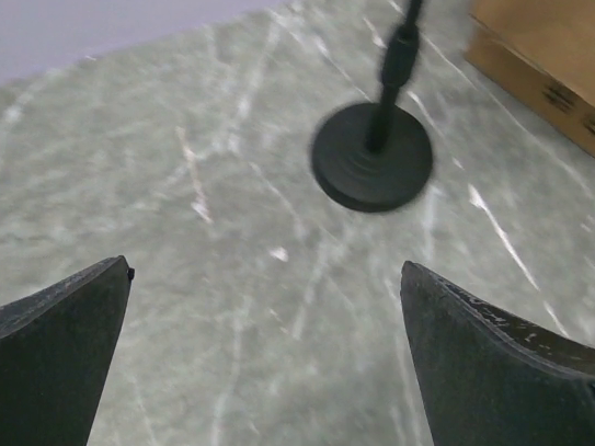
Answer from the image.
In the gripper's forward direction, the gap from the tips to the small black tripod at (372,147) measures 21.8 centimetres.
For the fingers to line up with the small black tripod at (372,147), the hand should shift 8.0 centimetres right.
